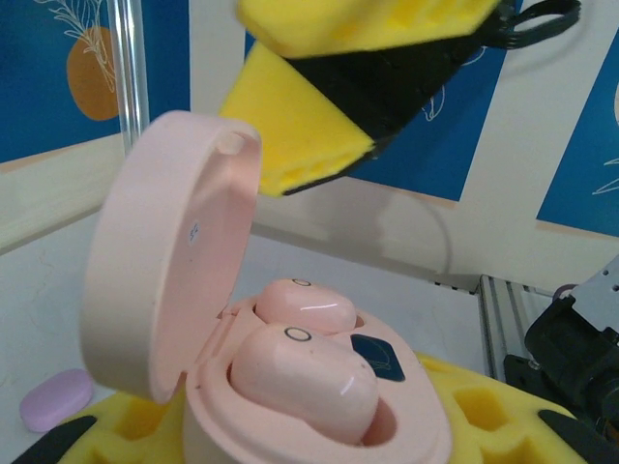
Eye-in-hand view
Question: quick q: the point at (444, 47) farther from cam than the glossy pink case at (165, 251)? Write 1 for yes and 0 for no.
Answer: 1

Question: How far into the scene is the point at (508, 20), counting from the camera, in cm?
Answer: 11.3cm

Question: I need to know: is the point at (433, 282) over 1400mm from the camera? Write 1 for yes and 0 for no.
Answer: 0

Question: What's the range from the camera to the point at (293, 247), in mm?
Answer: 693mm

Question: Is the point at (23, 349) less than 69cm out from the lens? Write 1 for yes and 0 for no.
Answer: 1

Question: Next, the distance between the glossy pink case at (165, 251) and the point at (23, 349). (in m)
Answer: 0.497m

